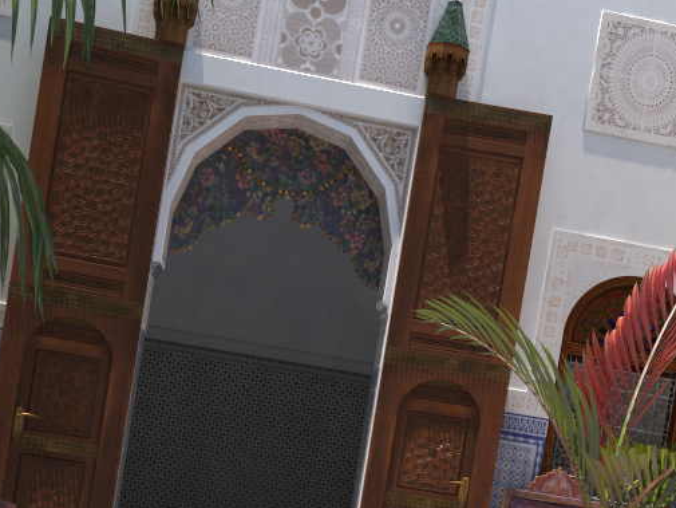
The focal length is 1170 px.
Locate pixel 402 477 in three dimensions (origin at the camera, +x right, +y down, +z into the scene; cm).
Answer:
(29, 100, 519)

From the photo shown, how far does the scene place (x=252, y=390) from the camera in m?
8.00

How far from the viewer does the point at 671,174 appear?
5.58m

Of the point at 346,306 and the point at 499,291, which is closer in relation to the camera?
the point at 499,291

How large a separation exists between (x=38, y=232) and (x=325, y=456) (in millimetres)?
4106

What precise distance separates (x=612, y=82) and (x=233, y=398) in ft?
11.7

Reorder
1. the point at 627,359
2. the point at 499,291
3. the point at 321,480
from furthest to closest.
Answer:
the point at 321,480 > the point at 499,291 > the point at 627,359

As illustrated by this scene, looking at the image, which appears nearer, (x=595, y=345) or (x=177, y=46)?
(x=595, y=345)

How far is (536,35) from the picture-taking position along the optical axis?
5606mm

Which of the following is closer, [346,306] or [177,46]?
[177,46]

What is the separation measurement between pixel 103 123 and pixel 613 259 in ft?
7.77

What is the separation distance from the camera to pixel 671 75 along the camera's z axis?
5635mm

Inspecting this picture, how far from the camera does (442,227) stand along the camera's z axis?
17.6 feet

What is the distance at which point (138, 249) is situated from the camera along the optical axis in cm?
522

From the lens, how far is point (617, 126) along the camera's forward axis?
558cm

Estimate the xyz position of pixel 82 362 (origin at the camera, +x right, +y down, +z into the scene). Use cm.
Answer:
(-111, 47, 513)

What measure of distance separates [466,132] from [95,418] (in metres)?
2.08

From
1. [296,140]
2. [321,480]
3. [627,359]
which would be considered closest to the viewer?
[627,359]

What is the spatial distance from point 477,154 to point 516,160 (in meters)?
0.18

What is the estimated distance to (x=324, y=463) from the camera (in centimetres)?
798

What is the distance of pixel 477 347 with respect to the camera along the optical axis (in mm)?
5275

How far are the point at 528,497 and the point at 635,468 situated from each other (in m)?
1.30

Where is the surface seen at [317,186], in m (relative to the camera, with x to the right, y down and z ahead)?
(-0.09, -0.31, 5.69)
